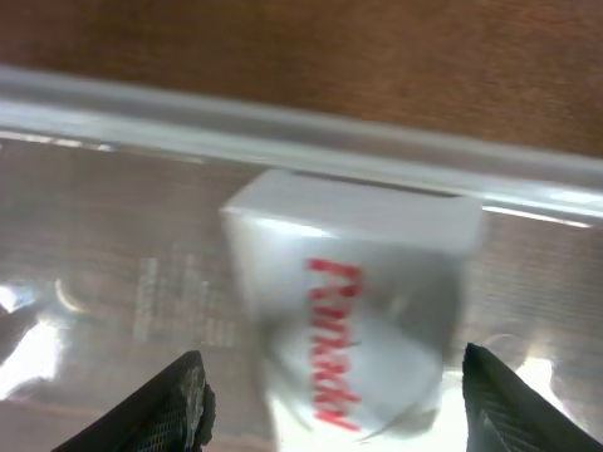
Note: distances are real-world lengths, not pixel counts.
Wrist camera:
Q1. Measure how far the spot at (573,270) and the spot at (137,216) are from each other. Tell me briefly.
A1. That's roughly 170 mm.

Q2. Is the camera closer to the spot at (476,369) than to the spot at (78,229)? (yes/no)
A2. yes

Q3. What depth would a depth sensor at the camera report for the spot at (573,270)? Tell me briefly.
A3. Roughly 152 mm.

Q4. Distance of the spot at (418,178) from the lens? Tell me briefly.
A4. Somewhere near 151 mm.

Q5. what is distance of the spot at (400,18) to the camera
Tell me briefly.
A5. Its depth is about 143 mm.

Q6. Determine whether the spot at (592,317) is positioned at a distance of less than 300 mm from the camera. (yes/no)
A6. yes

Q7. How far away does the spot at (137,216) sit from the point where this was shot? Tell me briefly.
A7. I'd say 161 mm.

